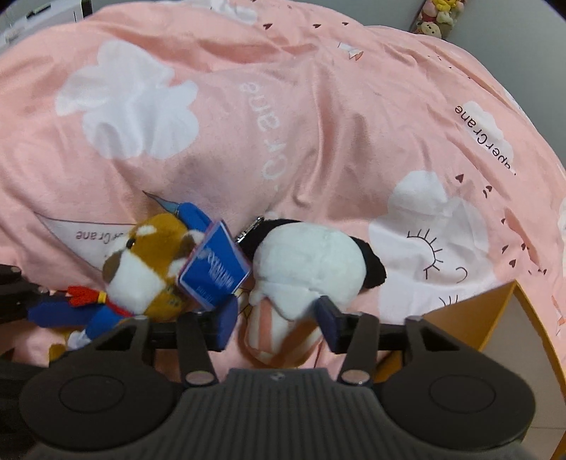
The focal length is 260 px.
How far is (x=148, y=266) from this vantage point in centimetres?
12.5

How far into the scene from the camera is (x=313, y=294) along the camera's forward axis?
14.9cm

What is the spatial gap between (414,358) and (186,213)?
0.457 ft

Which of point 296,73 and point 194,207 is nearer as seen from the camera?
point 194,207

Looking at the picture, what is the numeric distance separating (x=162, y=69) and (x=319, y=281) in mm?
227

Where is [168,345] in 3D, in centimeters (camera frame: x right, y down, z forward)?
(-3.9, 3.8, 8.4)

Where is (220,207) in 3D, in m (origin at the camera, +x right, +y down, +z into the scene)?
(-0.040, -0.021, 0.180)

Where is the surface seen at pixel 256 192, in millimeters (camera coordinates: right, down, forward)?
(-16, -34, 193)

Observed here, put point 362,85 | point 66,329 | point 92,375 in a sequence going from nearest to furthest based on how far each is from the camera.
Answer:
point 92,375
point 66,329
point 362,85

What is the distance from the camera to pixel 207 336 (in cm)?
9.2

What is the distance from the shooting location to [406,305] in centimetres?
22.6

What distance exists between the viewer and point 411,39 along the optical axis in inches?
22.65

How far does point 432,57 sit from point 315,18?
0.425 metres

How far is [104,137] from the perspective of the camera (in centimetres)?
13.2

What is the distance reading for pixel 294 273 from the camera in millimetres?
149

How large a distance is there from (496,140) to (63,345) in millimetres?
663

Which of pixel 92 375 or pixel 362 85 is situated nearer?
pixel 92 375

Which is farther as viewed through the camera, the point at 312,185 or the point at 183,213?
the point at 312,185

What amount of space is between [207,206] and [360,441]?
0.163 m

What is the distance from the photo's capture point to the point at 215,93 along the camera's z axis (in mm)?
174

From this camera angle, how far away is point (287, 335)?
0.475ft

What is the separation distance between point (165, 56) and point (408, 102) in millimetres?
316

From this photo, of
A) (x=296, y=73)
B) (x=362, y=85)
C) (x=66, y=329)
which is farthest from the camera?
(x=362, y=85)
